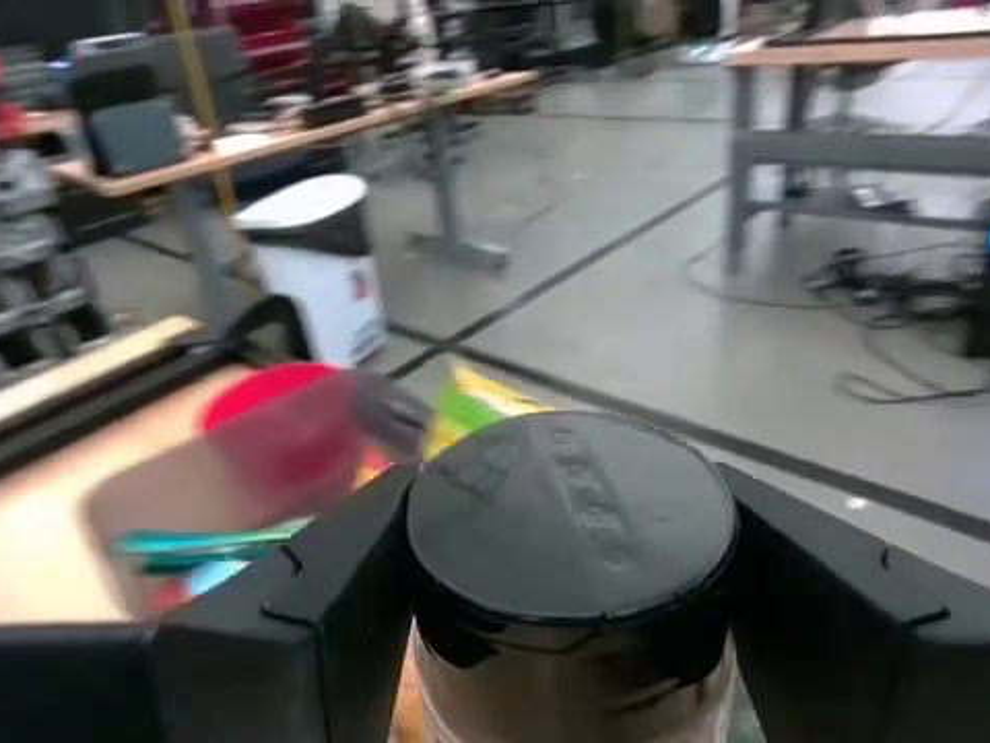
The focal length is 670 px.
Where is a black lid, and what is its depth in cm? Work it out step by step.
Position in the image: (572, 525)
Edge pixels: (409, 527), (732, 510)
Size in pixels = sqrt((732 - 409)**2 + (527 - 510)**2) = 323 px
Real size ~ 4.2 cm
Depth = focal length * real size / size in pixels = 670 * 4.2 / 323 = 8.7 cm
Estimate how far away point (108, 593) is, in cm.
43.1
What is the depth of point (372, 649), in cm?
7.6
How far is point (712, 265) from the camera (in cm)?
276.2
